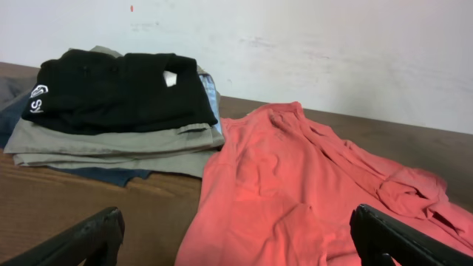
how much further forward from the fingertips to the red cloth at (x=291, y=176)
roughly 24.3 cm
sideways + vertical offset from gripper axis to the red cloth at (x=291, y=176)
8.5 cm right / 15.8 cm down
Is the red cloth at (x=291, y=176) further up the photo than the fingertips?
yes
